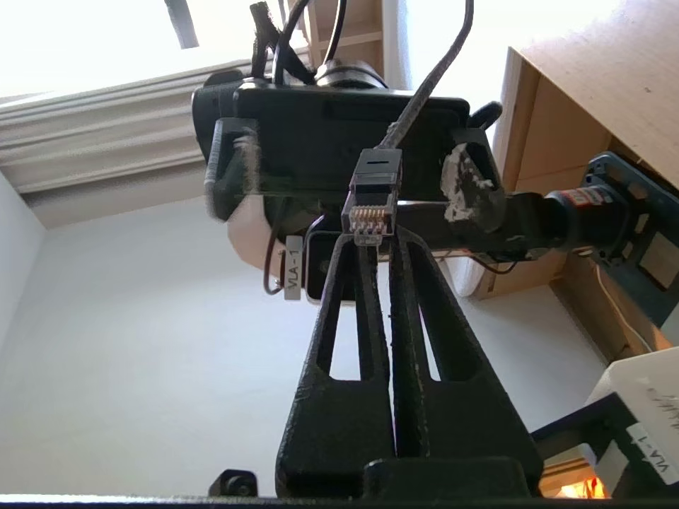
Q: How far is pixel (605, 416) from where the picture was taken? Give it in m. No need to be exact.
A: 0.3 meters
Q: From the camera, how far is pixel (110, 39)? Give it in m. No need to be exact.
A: 2.5 meters
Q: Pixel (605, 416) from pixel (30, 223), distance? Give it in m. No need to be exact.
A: 3.1 meters
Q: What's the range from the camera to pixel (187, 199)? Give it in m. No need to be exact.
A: 2.9 meters
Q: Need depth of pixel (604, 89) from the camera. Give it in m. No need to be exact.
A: 0.5 meters
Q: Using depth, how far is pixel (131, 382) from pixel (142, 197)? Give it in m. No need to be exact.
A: 1.3 meters
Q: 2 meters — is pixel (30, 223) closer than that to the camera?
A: No
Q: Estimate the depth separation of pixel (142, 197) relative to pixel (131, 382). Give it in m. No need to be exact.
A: 0.9 meters
